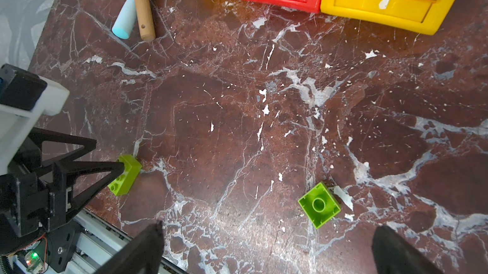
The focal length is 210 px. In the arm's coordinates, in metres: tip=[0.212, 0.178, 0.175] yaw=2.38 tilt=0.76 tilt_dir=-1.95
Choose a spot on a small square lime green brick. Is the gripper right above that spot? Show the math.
Small square lime green brick: at (320, 205)
Spot straight below the gripper: (308, 193)
Gap right in the picture ~ 0.011 m
Gap up in the picture ~ -0.012 m
Picture right, in the arm's axes = (cos(yaw), sin(yaw)) = (cos(2.38), sin(2.38)) = (-0.724, 0.690)
Picture up, in the arm's axes = (-sin(yaw), cos(yaw)) = (-0.690, -0.724)
Move = gap right * picture right + gap up * picture up = 0.011 * (-0.724, 0.690) + (-0.012) * (-0.690, -0.724) = (0.000, 0.016) m
Goal = tip + move = (0.212, 0.178) + (0.000, 0.016) = (0.212, 0.194) m
Length of the move = sqrt(0.000**2 + 0.016**2) = 0.016 m
Lined up (within 0.02 m)? 0.016 < 0.02, so yes
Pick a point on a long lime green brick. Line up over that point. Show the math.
Long lime green brick: at (119, 187)
Spot straight below the gripper: (308, 193)
Gap right in the picture ~ -0.276 m
Gap up in the picture ~ -0.001 m
Picture right, in the arm's axes = (cos(yaw), sin(yaw)) = (cos(2.38), sin(2.38)) = (-0.724, 0.690)
Picture up, in the arm's axes = (-sin(yaw), cos(yaw)) = (-0.690, -0.724)
Move = gap right * picture right + gap up * picture up = -0.276 * (-0.724, 0.690) + (-0.001) * (-0.690, -0.724) = (0.201, -0.190) m
Goal = tip + move = (0.212, 0.178) + (0.201, -0.190) = (0.413, -0.012) m
Length of the move = sqrt(0.201**2 + (-0.190)**2) = 0.277 m
Lined up to begin with (within 0.02 m)? 0.277 >= 0.02, so no
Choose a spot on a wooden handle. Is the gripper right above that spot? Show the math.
Wooden handle: at (143, 4)
Spot straight below the gripper: (308, 193)
Gap right in the picture ~ -0.261 m
Gap up in the picture ~ 0.279 m
Picture right, in the arm's axes = (cos(yaw), sin(yaw)) = (cos(2.38), sin(2.38)) = (-0.724, 0.690)
Picture up, in the arm's axes = (-sin(yaw), cos(yaw)) = (-0.690, -0.724)
Move = gap right * picture right + gap up * picture up = -0.261 * (-0.724, 0.690) + 0.279 * (-0.690, -0.724) = (-0.004, -0.382) m
Goal = tip + move = (0.212, 0.178) + (-0.004, -0.382) = (0.208, -0.204) m
Length of the move = sqrt((-0.004)**2 + (-0.382)**2) = 0.382 m
Lined up (within 0.02 m)? 0.382 >= 0.02, so no
